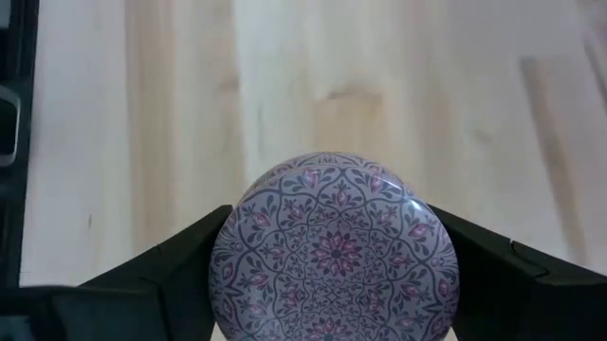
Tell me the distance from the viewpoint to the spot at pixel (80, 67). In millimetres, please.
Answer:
About 207 millimetres.
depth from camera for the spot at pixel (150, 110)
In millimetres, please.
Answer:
About 198 millimetres.
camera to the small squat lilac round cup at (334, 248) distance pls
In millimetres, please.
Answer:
About 75 millimetres.
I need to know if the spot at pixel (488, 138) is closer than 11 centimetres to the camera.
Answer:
No.
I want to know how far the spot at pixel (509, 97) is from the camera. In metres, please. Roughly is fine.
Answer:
About 0.19 metres.
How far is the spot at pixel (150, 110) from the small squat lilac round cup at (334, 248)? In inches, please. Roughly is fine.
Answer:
About 7 inches.
